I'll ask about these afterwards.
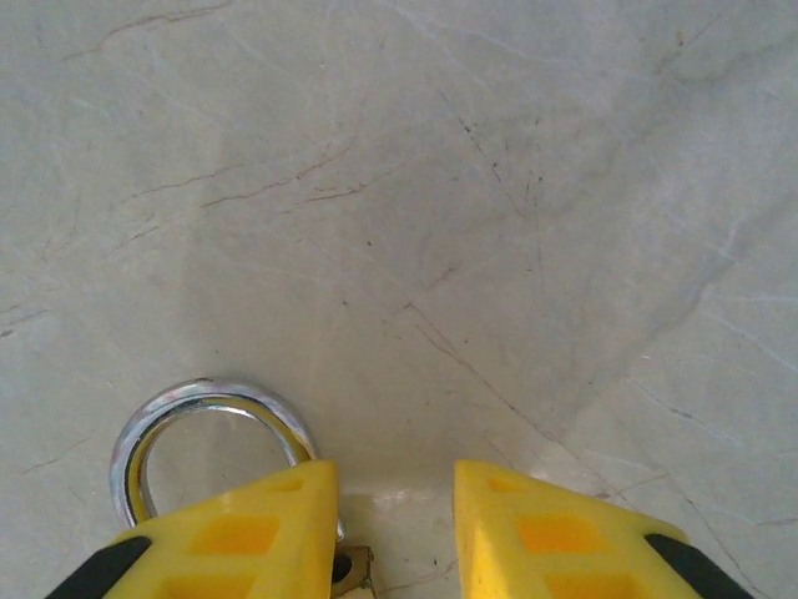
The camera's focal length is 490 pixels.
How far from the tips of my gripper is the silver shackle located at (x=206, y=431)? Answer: 4.0 cm.
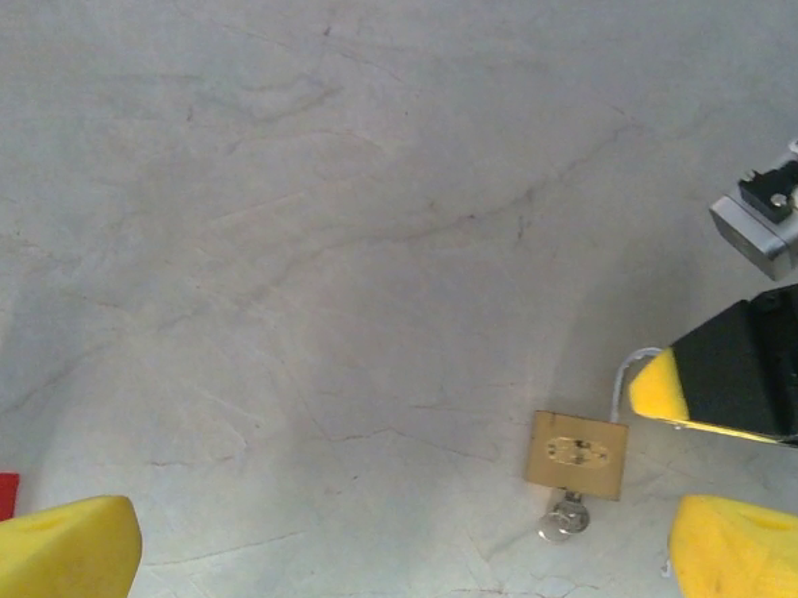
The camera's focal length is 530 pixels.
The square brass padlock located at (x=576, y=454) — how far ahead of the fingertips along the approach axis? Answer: Roughly 15.3 cm ahead of the tips.
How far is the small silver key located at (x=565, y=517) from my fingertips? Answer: About 22.2 cm from the small silver key located at (x=565, y=517).
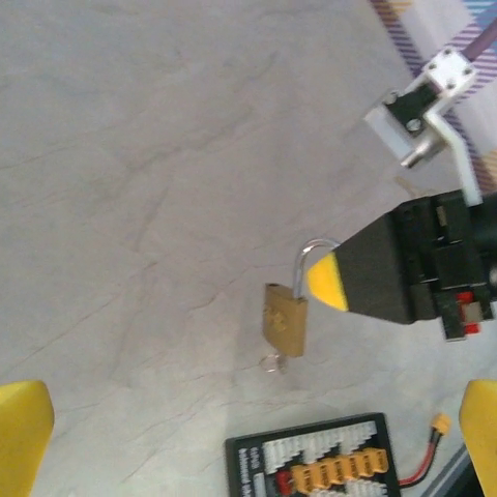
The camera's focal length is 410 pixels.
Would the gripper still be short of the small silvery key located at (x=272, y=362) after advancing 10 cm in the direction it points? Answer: Yes.
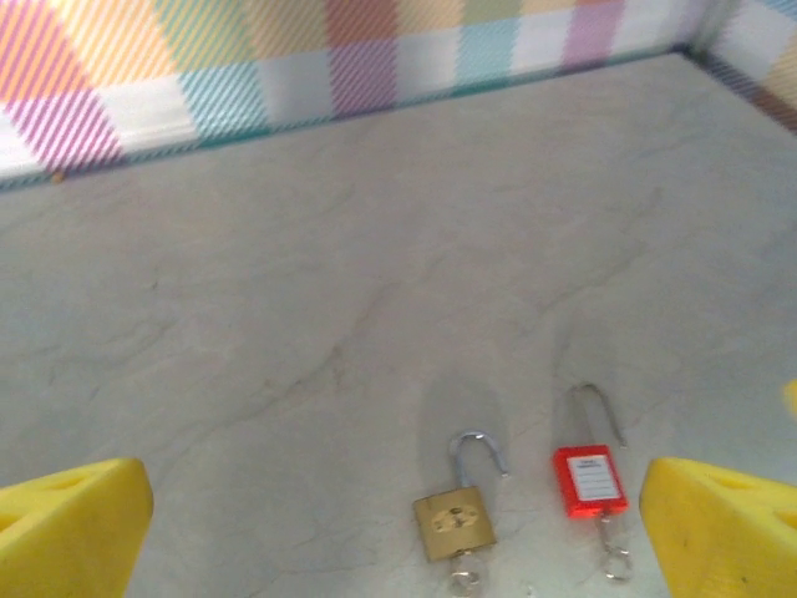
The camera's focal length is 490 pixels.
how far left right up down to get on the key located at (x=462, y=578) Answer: About 4.7 cm right and 23.4 cm down.
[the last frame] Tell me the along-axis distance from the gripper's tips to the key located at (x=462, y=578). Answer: 14.0 cm in the pointing direction.
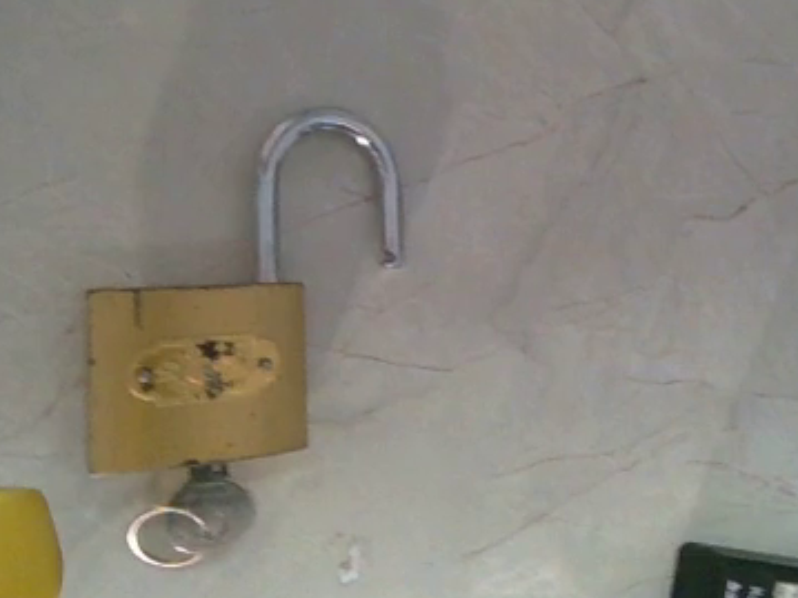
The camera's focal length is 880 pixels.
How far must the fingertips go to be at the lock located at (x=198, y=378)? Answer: Distance is 11.3 cm.
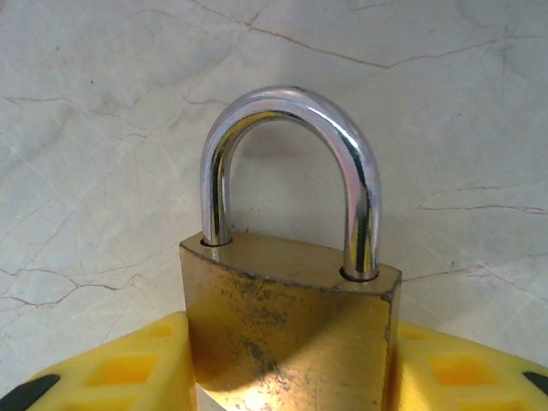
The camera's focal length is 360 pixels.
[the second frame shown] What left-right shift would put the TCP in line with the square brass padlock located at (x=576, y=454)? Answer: 9.3 cm right, more or less.
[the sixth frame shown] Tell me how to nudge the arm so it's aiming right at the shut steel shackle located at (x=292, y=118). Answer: 0.0 cm right and 5.7 cm up to line up with the shut steel shackle located at (x=292, y=118).
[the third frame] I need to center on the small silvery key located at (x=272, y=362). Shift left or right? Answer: I'm going with right.
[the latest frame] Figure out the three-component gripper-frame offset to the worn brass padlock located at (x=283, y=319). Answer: 0.2 cm left, 2.1 cm up and 1.5 cm back, gripper frame.
